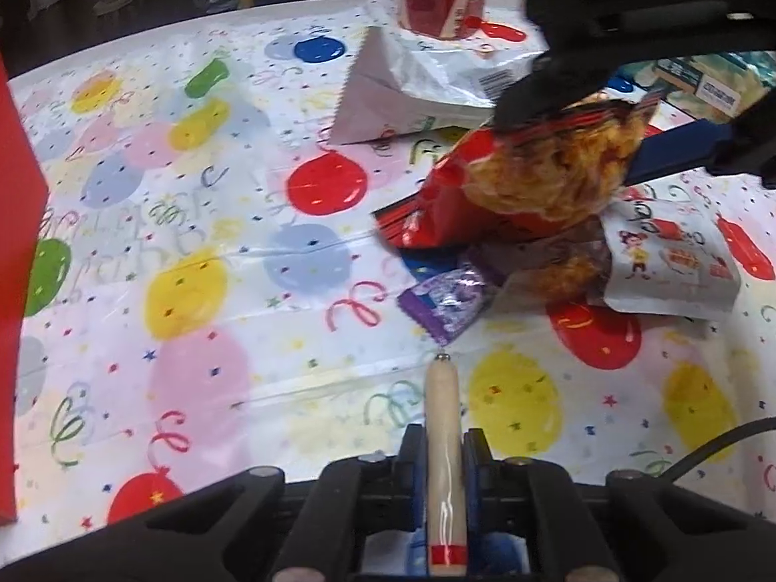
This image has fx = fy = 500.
**Ignore everything else; how wide is the purple packet @ column 445, row 305, in millimeters? Leave out the unit.**
34

**Compute the depth of the purple packet @ column 445, row 305 in camera coordinates. I need it in millimeters. Leave out the unit.**
199

**What's the depth to the white cartoon packet @ column 671, row 260, in millimeters? Leave out the unit.**
193

